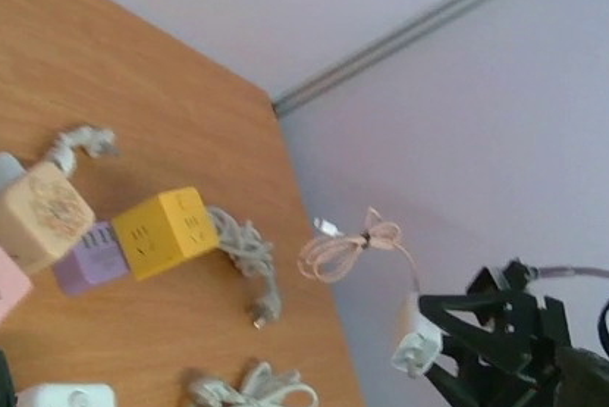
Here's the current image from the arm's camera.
[request] Poking the yellow cube at (168, 231) so it drifts toward the white plug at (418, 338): right or left side, as the camera sees it?
[reply] left
[request] After rotating the image 180 degrees, does the white plug appear to the left of the yellow cube at (168, 231)?
[reply] yes
